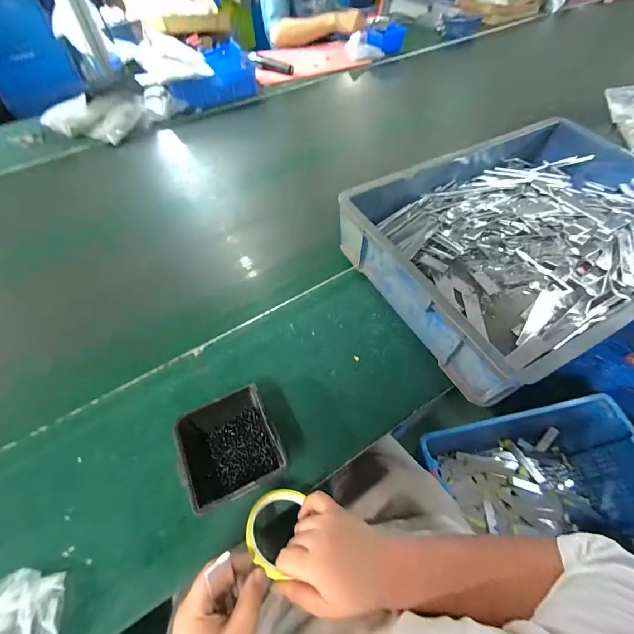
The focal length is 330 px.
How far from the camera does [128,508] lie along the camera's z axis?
425mm

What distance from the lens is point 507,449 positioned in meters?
1.102

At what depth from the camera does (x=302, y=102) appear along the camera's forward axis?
1173 mm

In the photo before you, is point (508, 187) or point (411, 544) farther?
point (508, 187)

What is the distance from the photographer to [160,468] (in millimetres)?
447

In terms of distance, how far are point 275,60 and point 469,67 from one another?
0.735m

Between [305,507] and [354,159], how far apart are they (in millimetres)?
1257

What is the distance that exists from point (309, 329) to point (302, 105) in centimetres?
98.1

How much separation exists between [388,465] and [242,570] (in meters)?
0.321

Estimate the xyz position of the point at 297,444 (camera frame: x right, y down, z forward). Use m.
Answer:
(-0.028, 0.186, 0.476)

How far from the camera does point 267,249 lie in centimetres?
81.6

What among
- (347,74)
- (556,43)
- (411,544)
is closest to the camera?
(411,544)

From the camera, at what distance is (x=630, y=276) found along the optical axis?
55.6 cm

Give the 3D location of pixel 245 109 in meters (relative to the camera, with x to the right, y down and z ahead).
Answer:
(-0.247, -0.721, 1.133)

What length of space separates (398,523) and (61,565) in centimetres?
44.5

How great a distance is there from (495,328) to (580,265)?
0.229 meters

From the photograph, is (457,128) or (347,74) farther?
(457,128)

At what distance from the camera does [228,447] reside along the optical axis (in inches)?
17.97

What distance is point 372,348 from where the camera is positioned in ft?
1.821

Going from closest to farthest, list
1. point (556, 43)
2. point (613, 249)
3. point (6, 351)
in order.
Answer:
point (613, 249)
point (6, 351)
point (556, 43)

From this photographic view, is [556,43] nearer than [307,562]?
No

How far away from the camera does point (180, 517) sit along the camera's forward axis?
1.362 feet

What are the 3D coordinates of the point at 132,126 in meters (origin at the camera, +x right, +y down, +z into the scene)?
(-0.564, -0.584, 0.999)
